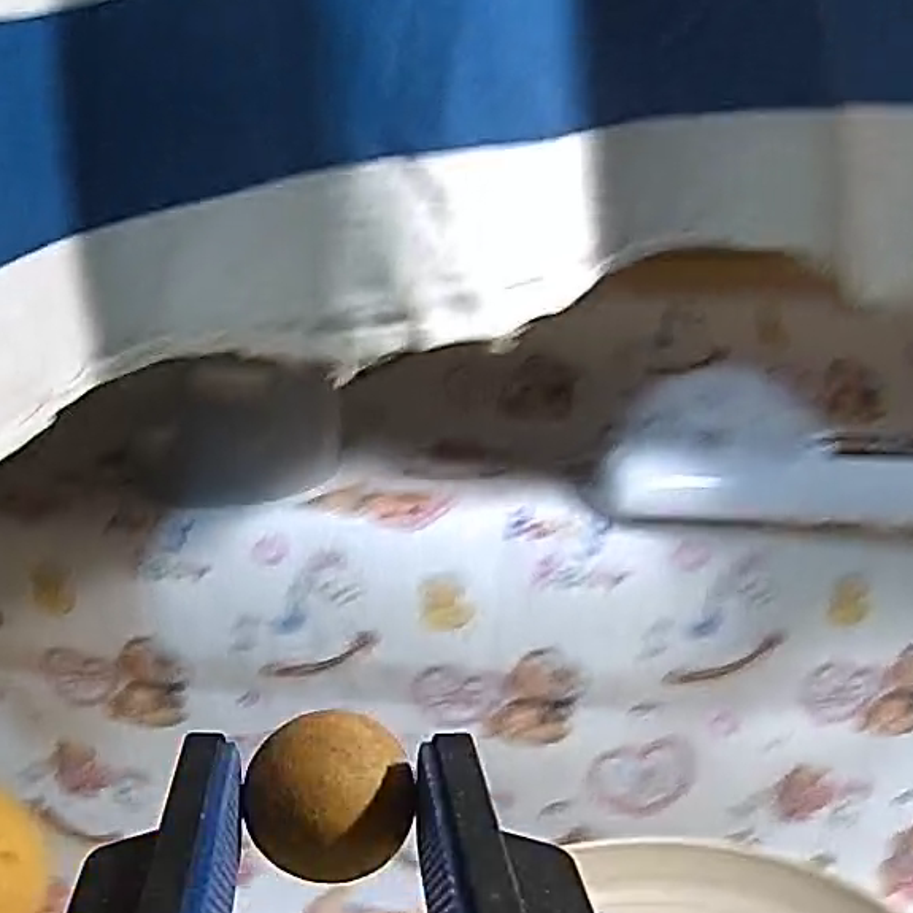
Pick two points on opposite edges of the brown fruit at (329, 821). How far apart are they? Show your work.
Actual size ≈ 2.3 cm
Endpoints: (329, 710), (329, 885)
Apparent size = 885 - 710 = 175 px
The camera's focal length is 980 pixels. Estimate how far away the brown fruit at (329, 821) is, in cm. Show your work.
Depth = focal length · actual size / apparent size = 980 · 2.3 / 175 = 12.9 cm
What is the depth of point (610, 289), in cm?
40.5
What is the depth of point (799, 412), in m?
0.359
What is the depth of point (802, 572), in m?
0.283
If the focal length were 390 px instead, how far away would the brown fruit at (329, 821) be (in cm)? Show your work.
Depth = focal length · actual size / apparent size = 390 · 2.3 / 175 = 5.1 cm
